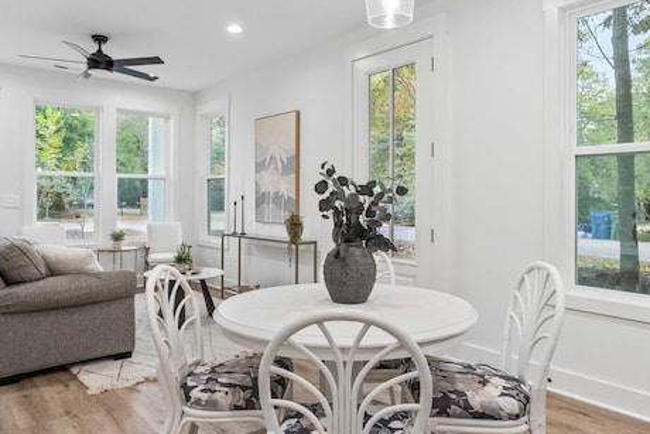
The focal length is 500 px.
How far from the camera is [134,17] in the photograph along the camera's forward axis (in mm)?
4044

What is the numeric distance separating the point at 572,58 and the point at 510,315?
174 centimetres

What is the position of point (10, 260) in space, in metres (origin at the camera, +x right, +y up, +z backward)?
(-1.95, -0.27, -3.13)

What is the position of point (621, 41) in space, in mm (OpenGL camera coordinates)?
(1657, 982, -2752)

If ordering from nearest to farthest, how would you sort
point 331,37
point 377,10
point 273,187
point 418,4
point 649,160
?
point 377,10
point 649,160
point 418,4
point 331,37
point 273,187

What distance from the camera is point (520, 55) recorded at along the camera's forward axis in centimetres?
311

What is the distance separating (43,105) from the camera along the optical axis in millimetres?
5819

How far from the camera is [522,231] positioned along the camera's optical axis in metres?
3.13

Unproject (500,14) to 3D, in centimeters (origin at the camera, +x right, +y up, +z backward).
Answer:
(115, 133, -322)

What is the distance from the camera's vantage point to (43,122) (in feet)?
19.1

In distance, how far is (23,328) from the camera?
123 inches

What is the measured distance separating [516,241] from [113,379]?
2.69m

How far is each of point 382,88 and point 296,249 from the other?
168 cm

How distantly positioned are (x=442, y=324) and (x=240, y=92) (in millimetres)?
4802

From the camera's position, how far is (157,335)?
1725 mm

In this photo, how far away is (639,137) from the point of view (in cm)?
268

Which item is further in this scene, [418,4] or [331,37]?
[331,37]

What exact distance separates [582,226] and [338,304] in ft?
5.63

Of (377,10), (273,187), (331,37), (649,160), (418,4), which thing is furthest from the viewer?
(273,187)

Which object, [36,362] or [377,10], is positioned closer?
[377,10]

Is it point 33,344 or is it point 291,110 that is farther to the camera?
point 291,110

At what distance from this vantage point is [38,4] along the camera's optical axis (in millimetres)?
3757

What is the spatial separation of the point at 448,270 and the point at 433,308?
1587 mm
